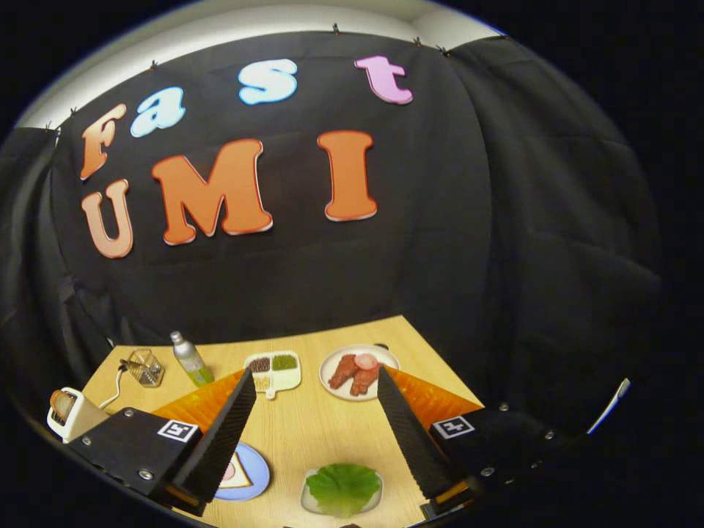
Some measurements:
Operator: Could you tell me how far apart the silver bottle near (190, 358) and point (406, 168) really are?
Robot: Approximately 88.2 cm.
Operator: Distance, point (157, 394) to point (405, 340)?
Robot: My estimate is 76.7 cm.
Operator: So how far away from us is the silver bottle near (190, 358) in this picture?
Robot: It's roughly 45.1 cm from the lens.
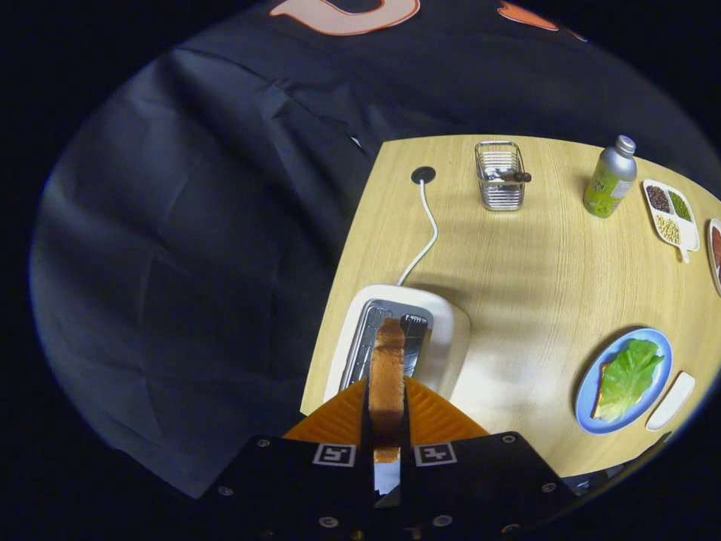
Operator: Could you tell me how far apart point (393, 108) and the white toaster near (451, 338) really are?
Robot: Approximately 86.6 cm.
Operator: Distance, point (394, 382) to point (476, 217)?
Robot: My estimate is 40.9 cm.
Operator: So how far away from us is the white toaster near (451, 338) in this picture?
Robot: It's roughly 21.7 cm from the lens.
